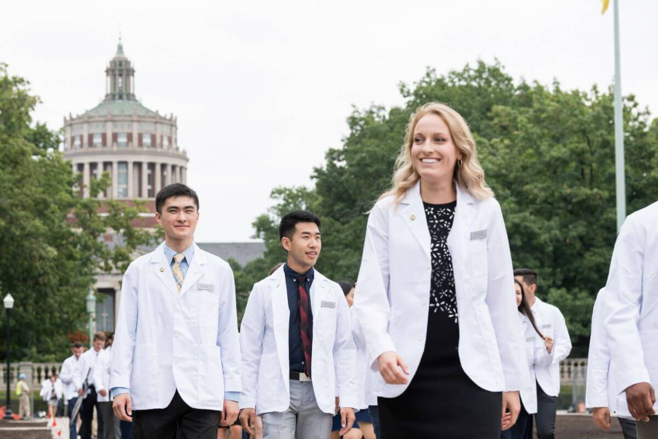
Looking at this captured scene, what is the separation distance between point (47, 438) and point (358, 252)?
24.2m

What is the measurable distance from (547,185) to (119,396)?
35758mm

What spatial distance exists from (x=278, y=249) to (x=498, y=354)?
5698 cm

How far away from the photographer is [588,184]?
42.4 m

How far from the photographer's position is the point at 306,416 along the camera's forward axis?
336 inches

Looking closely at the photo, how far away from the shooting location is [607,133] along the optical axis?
41.7 meters

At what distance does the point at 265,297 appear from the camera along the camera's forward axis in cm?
891

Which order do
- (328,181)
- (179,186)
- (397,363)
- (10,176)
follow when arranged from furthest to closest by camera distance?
(328,181), (10,176), (179,186), (397,363)

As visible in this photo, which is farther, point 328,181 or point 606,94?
point 328,181

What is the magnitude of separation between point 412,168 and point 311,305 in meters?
3.58

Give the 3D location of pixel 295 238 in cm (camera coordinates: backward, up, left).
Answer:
(-912, -14, 25)

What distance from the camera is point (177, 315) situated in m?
7.53

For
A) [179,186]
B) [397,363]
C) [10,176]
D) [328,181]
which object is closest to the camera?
[397,363]

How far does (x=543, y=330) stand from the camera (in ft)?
42.2

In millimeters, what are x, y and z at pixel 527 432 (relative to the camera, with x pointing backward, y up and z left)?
(-12516, -2139, -1996)

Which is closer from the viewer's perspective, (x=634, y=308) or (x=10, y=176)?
(x=634, y=308)

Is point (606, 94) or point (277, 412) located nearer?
point (277, 412)

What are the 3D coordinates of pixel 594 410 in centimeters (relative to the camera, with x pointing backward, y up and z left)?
(-657, -101, -140)

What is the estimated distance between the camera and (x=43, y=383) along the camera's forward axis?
154 feet

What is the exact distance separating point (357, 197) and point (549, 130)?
10.6m

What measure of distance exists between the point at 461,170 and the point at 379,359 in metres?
0.97

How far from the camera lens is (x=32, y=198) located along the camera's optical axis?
45.3 metres

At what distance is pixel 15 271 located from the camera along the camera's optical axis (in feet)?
150
